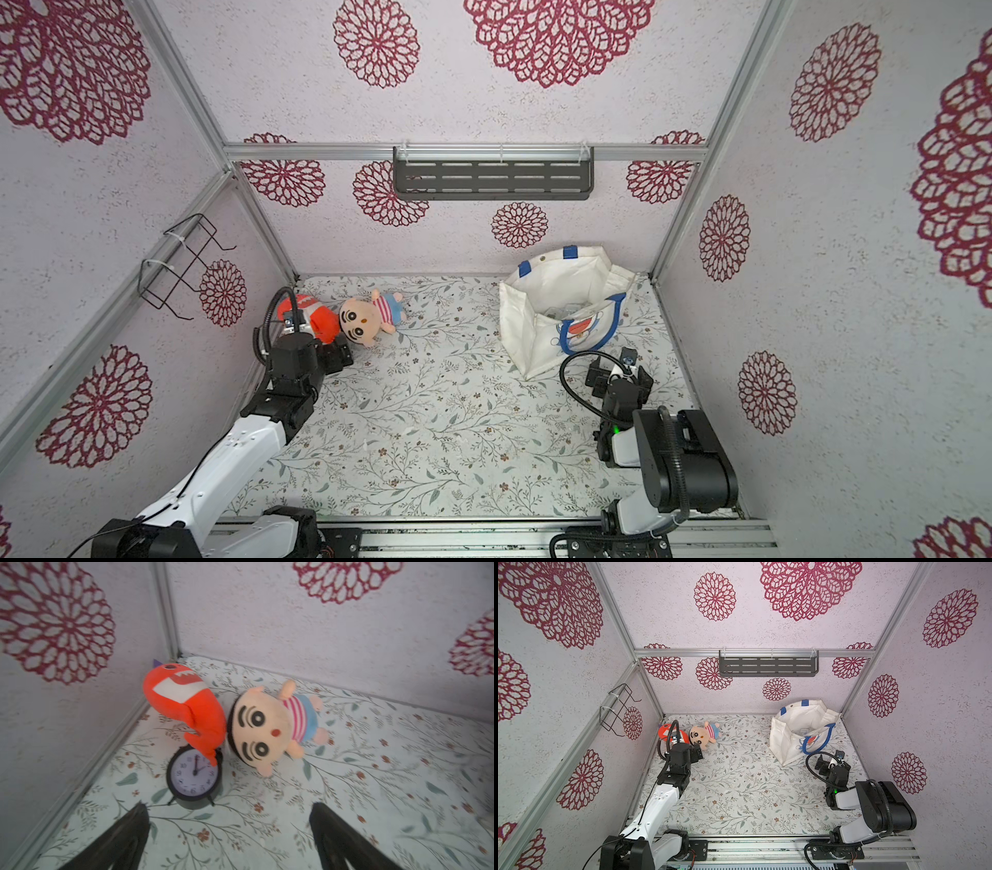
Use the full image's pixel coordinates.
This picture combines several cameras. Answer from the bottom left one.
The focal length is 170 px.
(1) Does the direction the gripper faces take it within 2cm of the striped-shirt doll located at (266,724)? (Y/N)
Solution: N
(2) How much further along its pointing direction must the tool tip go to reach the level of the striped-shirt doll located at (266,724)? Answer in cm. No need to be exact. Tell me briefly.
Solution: Roughly 15cm.
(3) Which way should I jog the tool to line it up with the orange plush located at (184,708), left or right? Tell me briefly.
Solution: That's left.
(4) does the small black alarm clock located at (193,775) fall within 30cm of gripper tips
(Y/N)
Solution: Y
